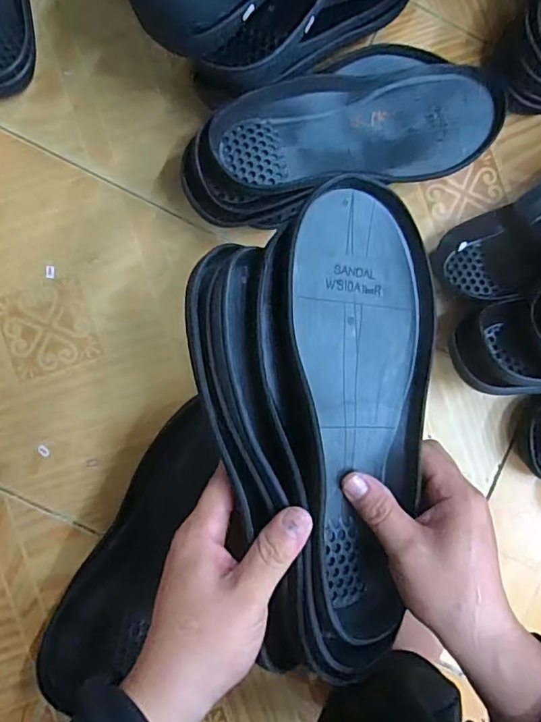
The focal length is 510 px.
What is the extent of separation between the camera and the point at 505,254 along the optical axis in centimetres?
48.9

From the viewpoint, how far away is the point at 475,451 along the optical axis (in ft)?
1.67

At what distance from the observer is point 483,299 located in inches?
19.05

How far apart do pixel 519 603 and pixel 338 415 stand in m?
0.33

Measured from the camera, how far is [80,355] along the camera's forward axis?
1.584 ft

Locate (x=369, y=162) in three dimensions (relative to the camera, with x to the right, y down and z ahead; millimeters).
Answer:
(87, -173, 448)

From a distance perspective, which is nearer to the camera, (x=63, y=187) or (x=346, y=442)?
(x=346, y=442)

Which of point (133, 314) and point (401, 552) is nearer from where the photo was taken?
point (401, 552)

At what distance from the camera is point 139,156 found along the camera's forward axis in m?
0.49

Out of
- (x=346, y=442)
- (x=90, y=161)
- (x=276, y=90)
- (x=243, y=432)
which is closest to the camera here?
(x=243, y=432)

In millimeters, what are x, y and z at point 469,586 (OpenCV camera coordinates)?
(112, 127, 288)

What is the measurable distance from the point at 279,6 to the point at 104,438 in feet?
1.32

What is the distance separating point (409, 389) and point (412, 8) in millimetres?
412

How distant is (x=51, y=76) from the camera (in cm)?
49.0

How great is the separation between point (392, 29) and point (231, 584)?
1.747 feet

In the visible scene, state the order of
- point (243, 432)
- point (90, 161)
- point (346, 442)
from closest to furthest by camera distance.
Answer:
point (243, 432) → point (346, 442) → point (90, 161)

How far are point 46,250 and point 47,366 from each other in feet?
0.36

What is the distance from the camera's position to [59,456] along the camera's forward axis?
480 millimetres

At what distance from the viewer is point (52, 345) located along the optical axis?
1.574 ft

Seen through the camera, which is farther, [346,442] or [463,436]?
[463,436]

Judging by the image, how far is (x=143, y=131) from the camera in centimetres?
49.7

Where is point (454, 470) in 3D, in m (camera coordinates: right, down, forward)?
(0.117, 0.070, 0.326)

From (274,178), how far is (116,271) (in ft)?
0.57
